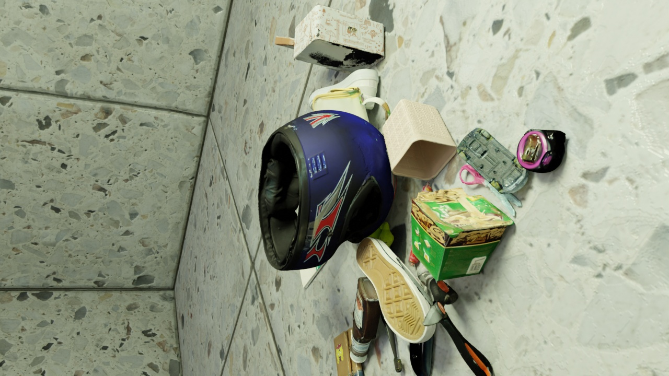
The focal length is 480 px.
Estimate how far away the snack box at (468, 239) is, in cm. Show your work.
Endpoints: (410, 222), (513, 222)
Physical span ~ 15.5 cm
Span in the image = 513 - 410 = 103 px
Depth = focal length * physical span / span in the image = 480 * 15.5 / 103 = 72.2 cm
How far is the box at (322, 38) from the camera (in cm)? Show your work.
Endpoints: (277, 36), (377, 62)
Physical span ~ 24.2 cm
Span in the image = sqrt((377 - 277)**2 + (62 - 36)**2) = 103 px
Depth = focal length * physical span / span in the image = 480 * 24.2 / 103 = 112.8 cm
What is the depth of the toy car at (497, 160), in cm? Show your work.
Endpoints: (465, 136), (523, 186)
Physical span ~ 11.2 cm
Span in the image = sqrt((523 - 465)**2 + (186 - 136)**2) = 77 px
Depth = focal length * physical span / span in the image = 480 * 11.2 / 77 = 69.8 cm
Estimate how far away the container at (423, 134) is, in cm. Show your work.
Endpoints: (418, 102), (418, 179)
Physical span ~ 13.5 cm
Span in the image = 179 - 102 = 77 px
Depth = focal length * physical span / span in the image = 480 * 13.5 / 77 = 84.2 cm
